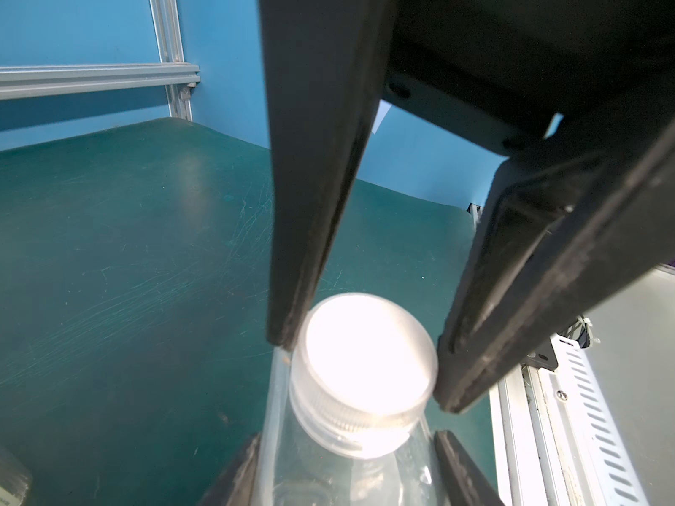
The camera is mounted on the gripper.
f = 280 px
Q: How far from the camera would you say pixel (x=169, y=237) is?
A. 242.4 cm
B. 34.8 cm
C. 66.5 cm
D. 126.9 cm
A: B
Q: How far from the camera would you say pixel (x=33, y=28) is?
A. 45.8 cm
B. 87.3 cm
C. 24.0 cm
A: A
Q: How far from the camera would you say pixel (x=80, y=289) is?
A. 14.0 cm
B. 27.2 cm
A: B
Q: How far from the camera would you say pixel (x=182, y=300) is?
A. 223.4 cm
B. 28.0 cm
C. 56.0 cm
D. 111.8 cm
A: B
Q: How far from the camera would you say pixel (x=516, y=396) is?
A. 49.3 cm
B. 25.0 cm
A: B
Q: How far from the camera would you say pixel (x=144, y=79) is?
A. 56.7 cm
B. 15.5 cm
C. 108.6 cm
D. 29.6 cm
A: A
